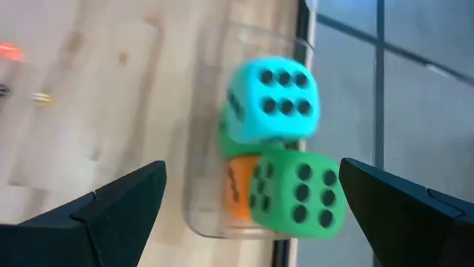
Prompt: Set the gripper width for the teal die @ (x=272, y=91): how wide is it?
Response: 0.093 m

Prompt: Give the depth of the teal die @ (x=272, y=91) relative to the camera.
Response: 0.228 m

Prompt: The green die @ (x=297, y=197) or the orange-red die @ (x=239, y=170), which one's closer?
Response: The green die

